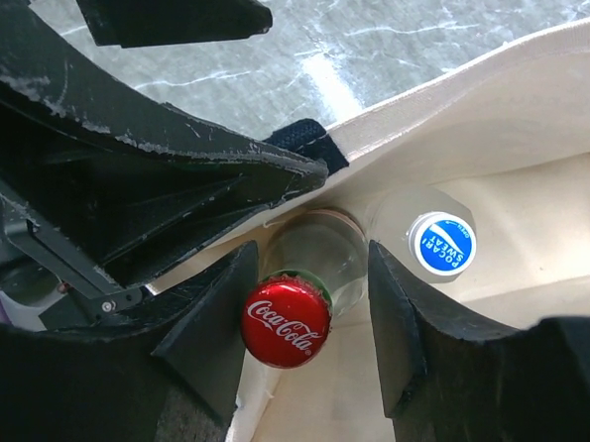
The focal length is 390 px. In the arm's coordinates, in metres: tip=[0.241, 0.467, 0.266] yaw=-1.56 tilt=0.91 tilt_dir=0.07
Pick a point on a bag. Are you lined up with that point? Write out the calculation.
Bag: pixel (523, 134)
Spot straight below the gripper: (340, 227)
Gap right in the picture: about 0.127 m
Gap up in the picture: about 0.067 m
Picture right, in the arm's axes = (cos(yaw), sin(yaw)) = (cos(-1.56), sin(-1.56)) = (0.011, -1.000)
Picture up, in the arm's axes = (-sin(yaw), cos(yaw)) = (1.000, 0.011)
Move = gap right * picture right + gap up * picture up = 0.127 * (0.011, -1.000) + 0.067 * (1.000, 0.011) = (0.068, -0.126) m
Goal = tip + move = (0.241, 0.467) + (0.068, -0.126) = (0.309, 0.341) m
Distance to move = sqrt(0.068^2 + (-0.126)^2) = 0.143 m
Lined up (within 0.02 m)? 0.143 >= 0.02, so no
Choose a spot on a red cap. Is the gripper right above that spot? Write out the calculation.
Red cap: pixel (288, 312)
Spot straight below the gripper: (340, 227)
Gap right in the picture: about -0.001 m
Gap up in the picture: about -0.015 m
Picture right, in the arm's axes = (cos(yaw), sin(yaw)) = (cos(-1.56), sin(-1.56)) = (0.011, -1.000)
Picture up, in the arm's axes = (-sin(yaw), cos(yaw)) = (1.000, 0.011)
Move = gap right * picture right + gap up * picture up = -0.001 * (0.011, -1.000) + (-0.015) * (1.000, 0.011) = (-0.015, 0.001) m
Goal = tip + move = (0.241, 0.467) + (-0.015, 0.001) = (0.226, 0.468) m
Distance to move = sqrt((-0.015)^2 + 0.001^2) = 0.015 m
Lined up (within 0.02 m)? 0.015 < 0.02, so yes
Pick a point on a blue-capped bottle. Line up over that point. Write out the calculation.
Blue-capped bottle: pixel (423, 226)
Spot straight below the gripper: (340, 227)
Gap right in the picture: about 0.050 m
Gap up in the picture: about 0.007 m
Picture right, in the arm's axes = (cos(yaw), sin(yaw)) = (cos(-1.56), sin(-1.56)) = (0.011, -1.000)
Picture up, in the arm's axes = (-sin(yaw), cos(yaw)) = (1.000, 0.011)
Move = gap right * picture right + gap up * picture up = 0.050 * (0.011, -1.000) + 0.007 * (1.000, 0.011) = (0.008, -0.050) m
Goal = tip + move = (0.241, 0.467) + (0.008, -0.050) = (0.249, 0.417) m
Distance to move = sqrt(0.008^2 + (-0.050)^2) = 0.051 m
Lined up before the move (within 0.02 m)? 0.051 >= 0.02, so no
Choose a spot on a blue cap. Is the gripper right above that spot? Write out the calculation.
Blue cap: pixel (441, 239)
Spot straight below the gripper: (340, 227)
Gap right in the picture: about 0.058 m
Gap up in the picture: about 0.001 m
Picture right, in the arm's axes = (cos(yaw), sin(yaw)) = (cos(-1.56), sin(-1.56)) = (0.011, -1.000)
Picture up, in the arm's axes = (-sin(yaw), cos(yaw)) = (1.000, 0.011)
Move = gap right * picture right + gap up * picture up = 0.058 * (0.011, -1.000) + 0.001 * (1.000, 0.011) = (0.002, -0.058) m
Goal = tip + move = (0.241, 0.467) + (0.002, -0.058) = (0.243, 0.409) m
Distance to move = sqrt(0.002^2 + (-0.058)^2) = 0.058 m
Lined up (within 0.02 m)? 0.058 >= 0.02, so no
